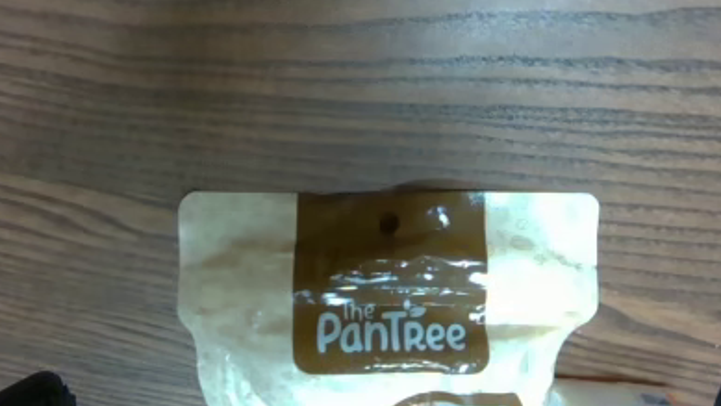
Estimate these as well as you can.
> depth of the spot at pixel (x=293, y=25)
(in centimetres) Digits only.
20.5
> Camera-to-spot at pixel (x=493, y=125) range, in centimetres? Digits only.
21.3
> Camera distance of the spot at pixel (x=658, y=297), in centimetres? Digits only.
23.3
